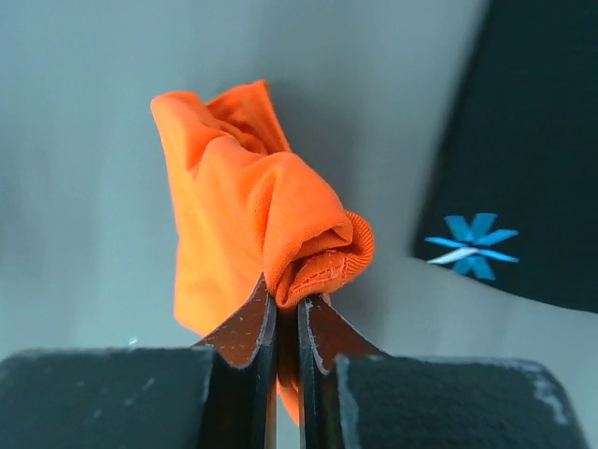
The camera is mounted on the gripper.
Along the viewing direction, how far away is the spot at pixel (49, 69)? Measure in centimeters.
Close to 32.0 cm.
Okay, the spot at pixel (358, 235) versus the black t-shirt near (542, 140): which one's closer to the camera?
The spot at pixel (358, 235) is nearer the lens.
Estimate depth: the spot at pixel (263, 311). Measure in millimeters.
I'd say 99 mm.
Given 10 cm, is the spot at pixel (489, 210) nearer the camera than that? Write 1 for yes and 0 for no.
0
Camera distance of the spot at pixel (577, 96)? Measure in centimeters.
That's 22.7 cm.
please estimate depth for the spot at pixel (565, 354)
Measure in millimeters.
The spot at pixel (565, 354) sits about 268 mm away.
